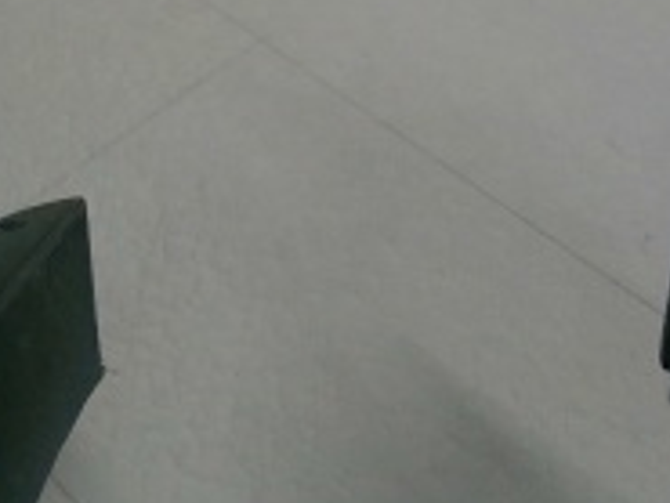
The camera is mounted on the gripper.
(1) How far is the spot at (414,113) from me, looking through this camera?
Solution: The spot at (414,113) sits about 17.1 centimeters away.
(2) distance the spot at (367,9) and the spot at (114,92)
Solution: 6.4 centimeters
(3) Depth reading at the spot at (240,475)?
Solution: It's about 12.7 centimeters away.
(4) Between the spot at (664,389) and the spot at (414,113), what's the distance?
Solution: That's roughly 7.4 centimeters.
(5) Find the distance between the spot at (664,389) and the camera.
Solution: It's about 14.2 centimeters away.
